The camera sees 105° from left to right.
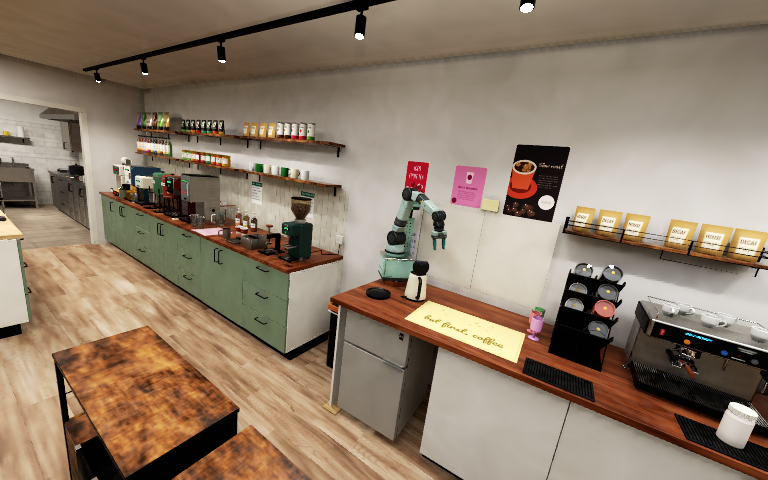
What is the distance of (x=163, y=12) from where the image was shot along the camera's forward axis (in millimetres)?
2061

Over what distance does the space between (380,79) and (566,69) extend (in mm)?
1397

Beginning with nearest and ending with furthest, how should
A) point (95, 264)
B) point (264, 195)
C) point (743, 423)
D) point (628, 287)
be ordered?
point (743, 423)
point (628, 287)
point (264, 195)
point (95, 264)

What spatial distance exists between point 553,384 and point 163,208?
4.867m

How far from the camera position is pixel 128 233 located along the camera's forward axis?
14.502ft

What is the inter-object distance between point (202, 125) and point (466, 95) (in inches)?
133.96

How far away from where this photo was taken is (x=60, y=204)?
6.496 meters

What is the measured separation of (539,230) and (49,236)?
24.645 ft

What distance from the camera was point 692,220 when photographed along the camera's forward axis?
5.252ft

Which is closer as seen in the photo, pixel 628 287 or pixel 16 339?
pixel 628 287

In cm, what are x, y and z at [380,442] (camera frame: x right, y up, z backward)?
(-2.4, -137.0, -201.1)

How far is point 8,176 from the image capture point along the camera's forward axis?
640.2 cm

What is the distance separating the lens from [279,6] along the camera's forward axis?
1.785 m

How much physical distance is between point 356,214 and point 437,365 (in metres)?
1.606

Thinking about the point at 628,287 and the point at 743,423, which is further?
the point at 628,287

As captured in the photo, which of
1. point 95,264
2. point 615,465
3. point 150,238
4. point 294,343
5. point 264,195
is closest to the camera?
point 615,465

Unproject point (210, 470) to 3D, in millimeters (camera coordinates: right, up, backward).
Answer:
(-581, -772, -995)

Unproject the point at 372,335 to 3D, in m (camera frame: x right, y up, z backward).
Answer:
(-0.076, -0.629, -1.957)

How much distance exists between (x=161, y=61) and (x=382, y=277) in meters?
3.466

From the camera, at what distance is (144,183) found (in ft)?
13.607

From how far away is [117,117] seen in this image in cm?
490.6

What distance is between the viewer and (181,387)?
48.05 inches

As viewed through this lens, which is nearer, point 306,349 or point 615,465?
point 615,465
